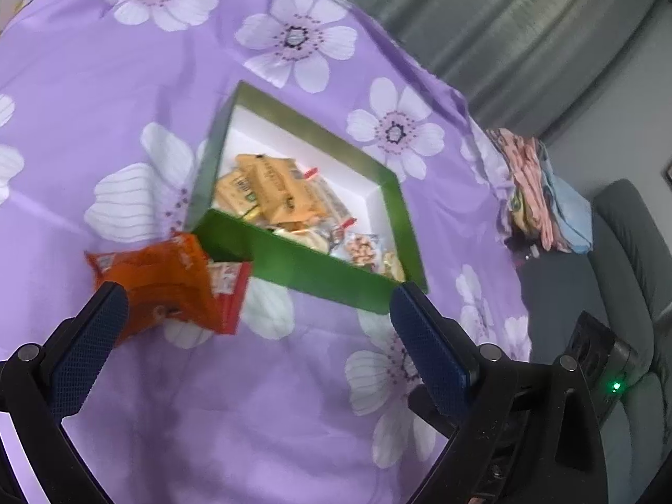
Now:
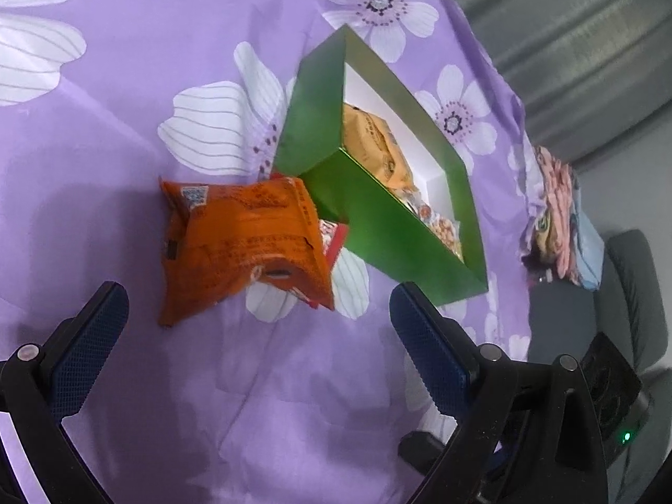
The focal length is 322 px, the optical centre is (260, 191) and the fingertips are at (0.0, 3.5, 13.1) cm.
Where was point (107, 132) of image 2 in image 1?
[46, 224]
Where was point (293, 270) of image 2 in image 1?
[180, 307]
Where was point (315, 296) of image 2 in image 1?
[209, 326]
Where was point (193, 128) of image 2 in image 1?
[112, 208]
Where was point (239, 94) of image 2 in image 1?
[147, 172]
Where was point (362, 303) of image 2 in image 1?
[286, 325]
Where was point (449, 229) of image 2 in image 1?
[367, 245]
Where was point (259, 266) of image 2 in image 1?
[159, 307]
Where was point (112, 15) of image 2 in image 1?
[41, 128]
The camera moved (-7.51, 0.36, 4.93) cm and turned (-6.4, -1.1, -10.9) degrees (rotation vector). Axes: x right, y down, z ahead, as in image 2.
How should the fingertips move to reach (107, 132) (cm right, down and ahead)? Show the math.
In image 1: (46, 224)
Lens distortion: too large to triangulate
Depth by eye ≈ 16.1 cm
Right of the camera ≈ -8.4 cm
Down from the camera ≈ -3.2 cm
From the fingertips = (right, down, depth) - fingertips = (-8.4, -3.2, 16.1) - (0.0, 3.5, 13.1) = (-8.4, -6.7, 3.0) cm
Between the fingers? no
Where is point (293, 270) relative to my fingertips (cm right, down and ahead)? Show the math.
In image 1: (180, 307)
Lens distortion: too large to triangulate
Depth by eye ≈ 14.3 cm
Right of the camera = (x - centre x) × depth / focal length = (293 - 260) × 14.3 / 322 = 1.5 cm
Down from the camera = (y - centre y) × depth / focal length = (270 - 191) × 14.3 / 322 = 3.5 cm
From the fingertips = (right, down, depth) - fingertips = (1.5, 3.5, 14.3) - (0.0, 3.5, 13.1) = (1.5, 0.0, 1.2) cm
Between the fingers? maybe
